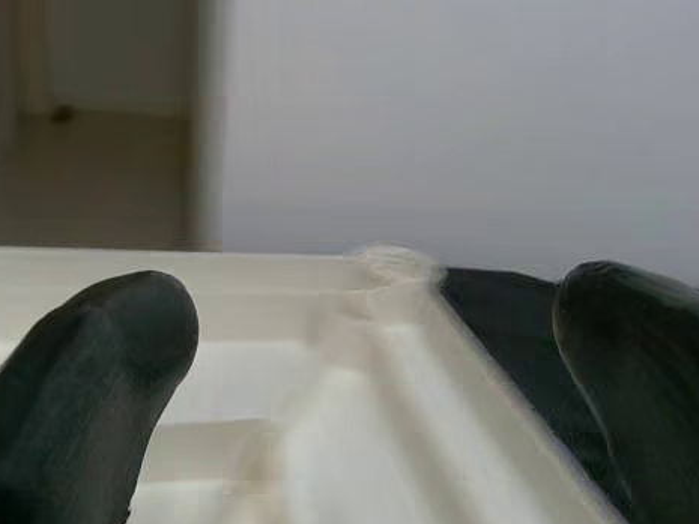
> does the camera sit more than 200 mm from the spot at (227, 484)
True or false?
True.
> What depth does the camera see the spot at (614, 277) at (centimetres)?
8.7 cm.
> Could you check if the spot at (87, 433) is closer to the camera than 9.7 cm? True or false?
True.
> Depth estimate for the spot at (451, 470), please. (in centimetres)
28.4 cm.
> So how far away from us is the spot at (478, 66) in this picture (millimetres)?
492 mm.
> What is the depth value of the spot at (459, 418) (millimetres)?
315 mm.
